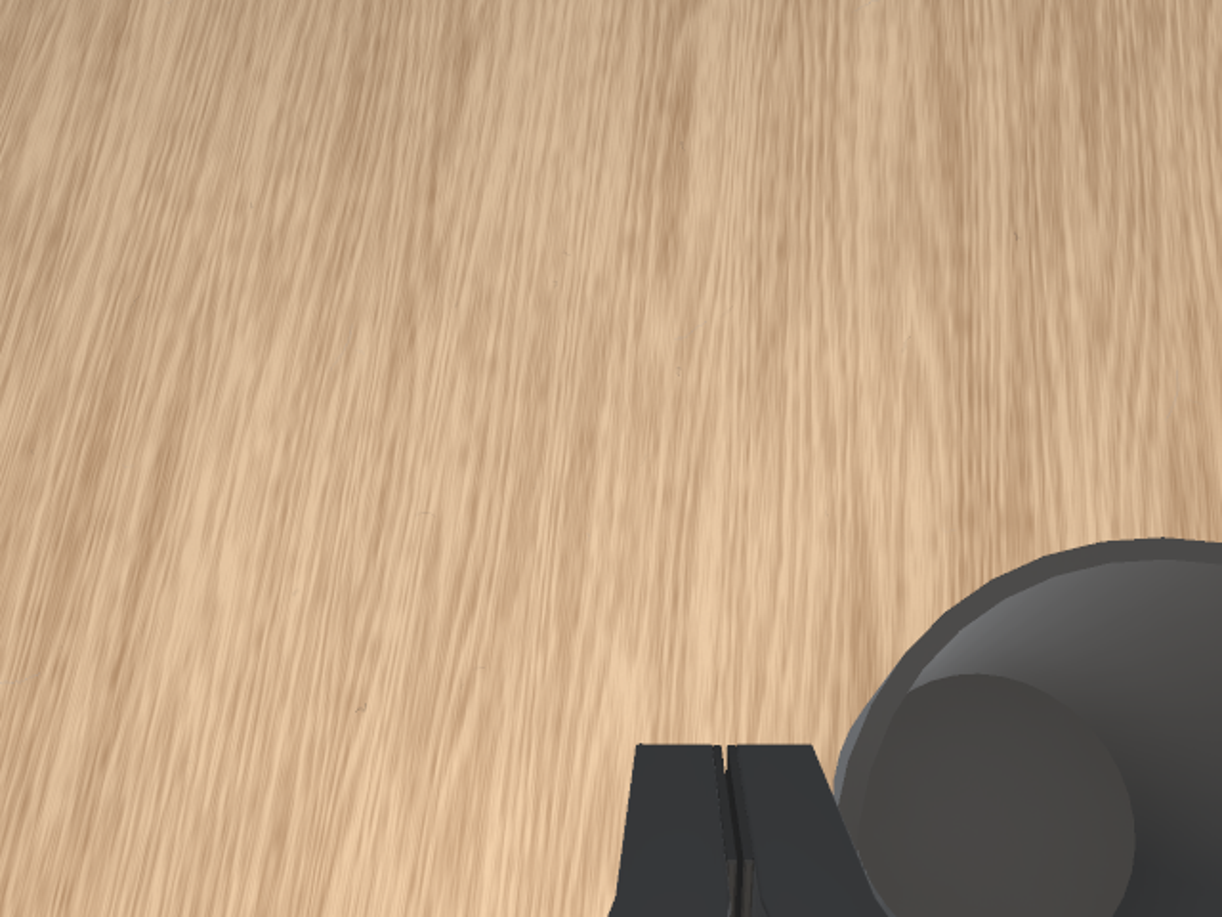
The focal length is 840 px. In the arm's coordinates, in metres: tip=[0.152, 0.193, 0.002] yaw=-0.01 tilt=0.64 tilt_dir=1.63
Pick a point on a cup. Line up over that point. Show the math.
Cup: pixel (1053, 744)
Where the gripper would land if lowered straight down: (707, 751)
Error right in the image ≈ 0.074 m
Error up in the image ≈ 0.003 m
Image right, in the arm's axes = (cos(yaw), sin(yaw)) = (cos(-0.01), sin(-0.01)) = (1.000, -0.010)
Image up, in the arm's axes = (-sin(yaw), cos(yaw)) = (0.010, 1.000)
Move = error right × image right + error up × image up = 0.074 × (1.000, -0.010) + 0.003 × (0.010, 1.000) = (0.074, 0.002) m
Goal = tip + move = (0.152, 0.193) + (0.074, 0.002) = (0.226, 0.195) m
Length of the move = √(0.074² + 0.002²) = 0.074 m
Already lined up (within 0.02 m)? 0.074 ≥ 0.02, so no
